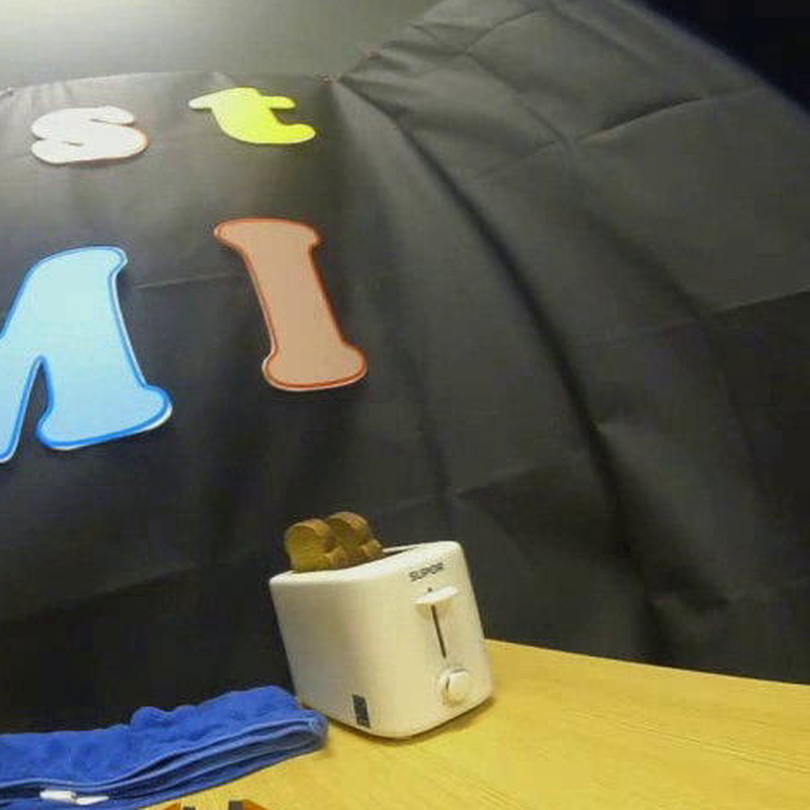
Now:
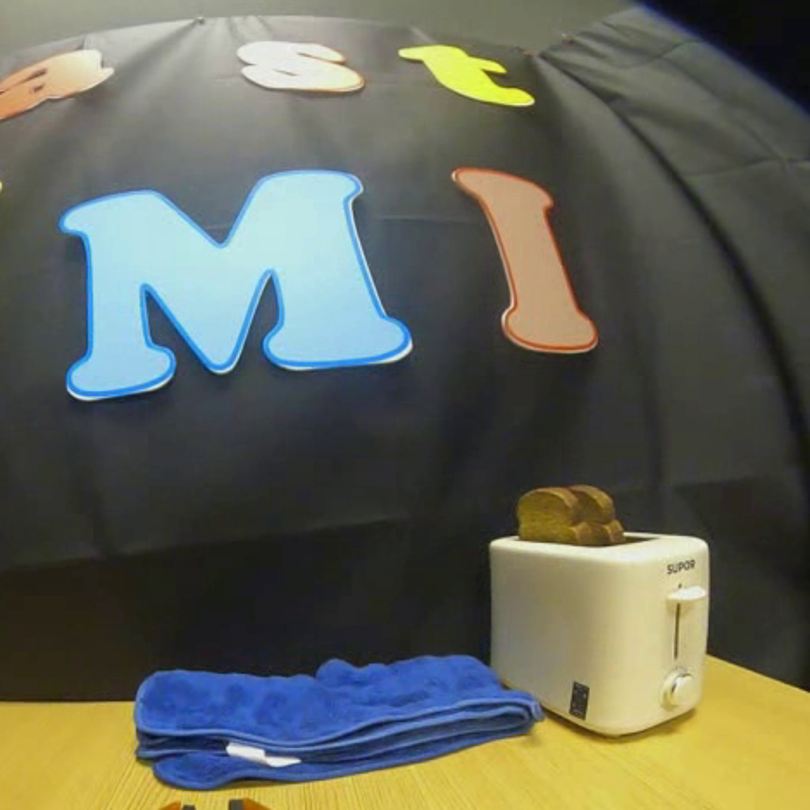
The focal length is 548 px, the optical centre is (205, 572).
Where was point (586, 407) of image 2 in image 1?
[356, 434]
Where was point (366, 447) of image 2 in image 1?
[140, 509]
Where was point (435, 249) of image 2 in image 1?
[195, 309]
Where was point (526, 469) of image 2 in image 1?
[302, 504]
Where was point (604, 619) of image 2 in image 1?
[363, 633]
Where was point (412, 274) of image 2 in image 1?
[172, 339]
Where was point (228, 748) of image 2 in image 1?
[43, 794]
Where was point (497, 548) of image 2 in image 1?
[274, 584]
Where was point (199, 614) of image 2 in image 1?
[16, 682]
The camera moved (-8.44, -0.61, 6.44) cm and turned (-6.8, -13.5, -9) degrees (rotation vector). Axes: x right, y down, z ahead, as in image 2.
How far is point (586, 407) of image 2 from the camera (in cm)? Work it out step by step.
Match in image 1: (356, 434)
Lens distortion: too large to triangulate
Estimated depth ≈ 56.4 cm
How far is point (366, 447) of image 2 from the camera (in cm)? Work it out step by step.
Match in image 1: (140, 509)
Lens distortion: too large to triangulate
Estimated depth ≈ 59.0 cm
